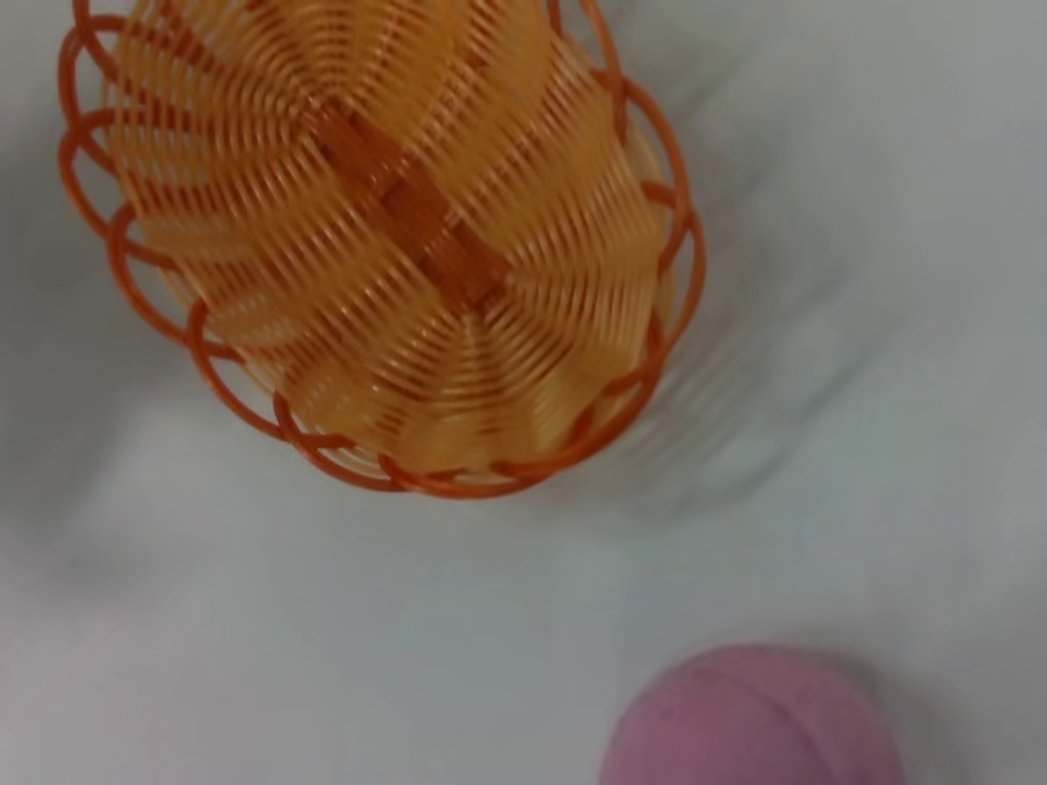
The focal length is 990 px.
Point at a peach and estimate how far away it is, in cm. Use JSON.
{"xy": [753, 720], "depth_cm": 19.0}
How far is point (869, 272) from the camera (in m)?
0.236
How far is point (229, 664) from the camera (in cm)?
25.1
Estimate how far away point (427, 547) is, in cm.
24.6
